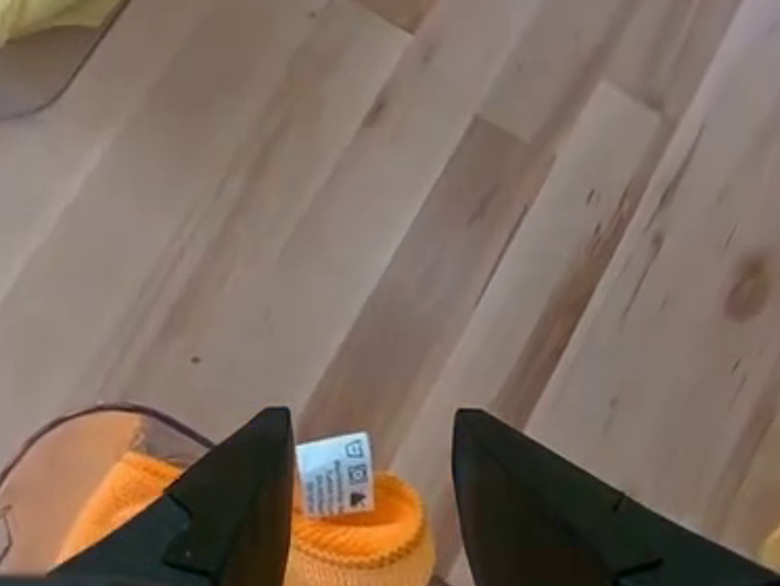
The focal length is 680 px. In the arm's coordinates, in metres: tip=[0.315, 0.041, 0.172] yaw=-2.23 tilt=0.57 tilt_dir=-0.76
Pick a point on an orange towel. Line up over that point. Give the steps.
Orange towel: at (356, 557)
Spot straight below the gripper: (338, 458)
Gap right in the image ≈ 0.004 m
Gap up in the image ≈ -0.027 m
Image right, in the arm's axes = (cos(yaw), sin(yaw)) = (cos(-2.23), sin(-2.23)) = (-0.612, -0.790)
Image up, in the arm's axes = (-sin(yaw), cos(yaw)) = (0.790, -0.612)
Move = gap right · image right + gap up · image up = 0.004 · (-0.612, -0.790) + (-0.027) · (0.790, -0.612) = (-0.024, 0.013) m
Target = tip + move = (0.315, 0.041) + (-0.024, 0.013) = (0.291, 0.054) m
Distance to move = √((-0.024)² + 0.013²) = 0.027 m
Lined up to begin with (within 0.02 m)? 0.027 ≥ 0.02, so no
